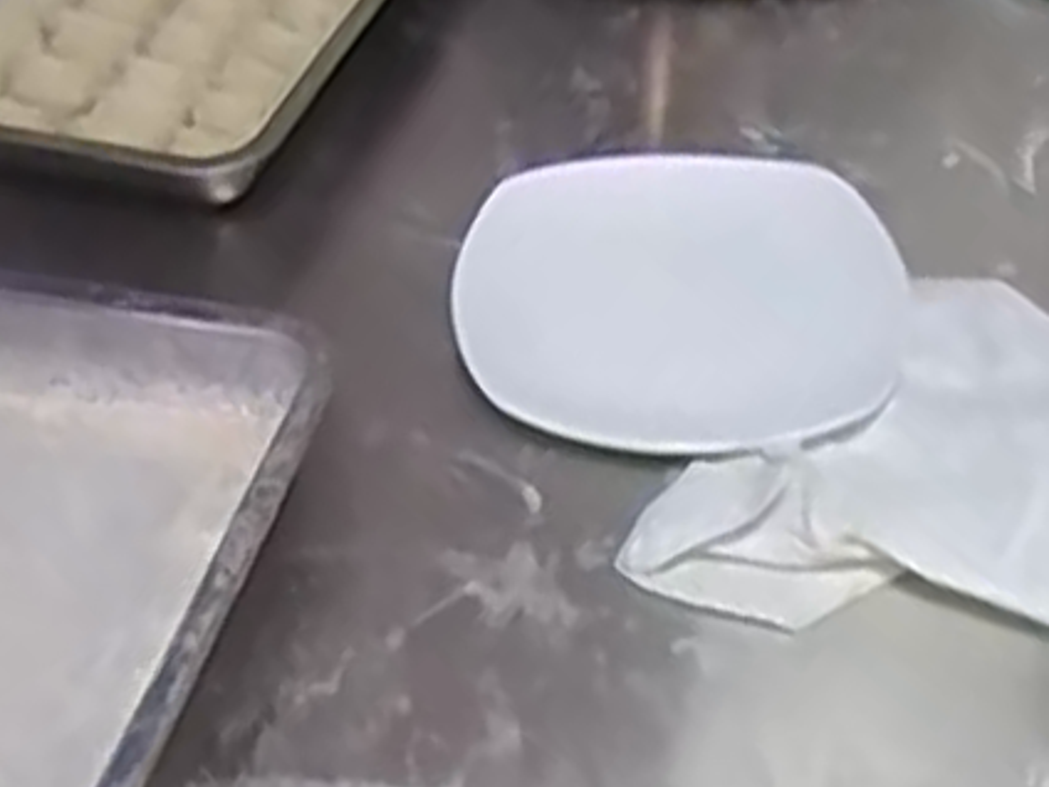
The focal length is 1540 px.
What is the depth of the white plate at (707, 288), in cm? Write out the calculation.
Endpoints: (451, 305), (908, 305)
True size ≈ 19.3 cm
Size in the image = 908 − 451 = 457 px
Distance from the camera = focal length × true size / size in the image = 1540 × 19.3 / 457 = 65.0 cm
